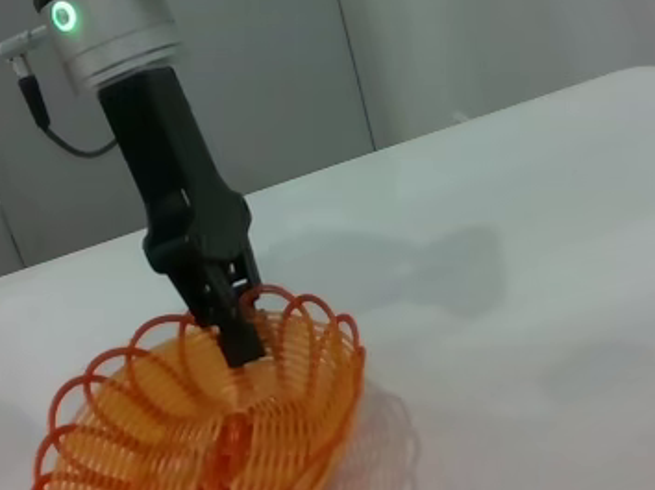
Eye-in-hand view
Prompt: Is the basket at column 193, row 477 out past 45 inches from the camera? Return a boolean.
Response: false

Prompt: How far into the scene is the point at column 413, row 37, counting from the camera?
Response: about 72.5 inches

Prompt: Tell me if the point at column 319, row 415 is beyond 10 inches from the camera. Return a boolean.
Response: true

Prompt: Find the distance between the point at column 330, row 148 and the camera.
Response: about 91.5 inches

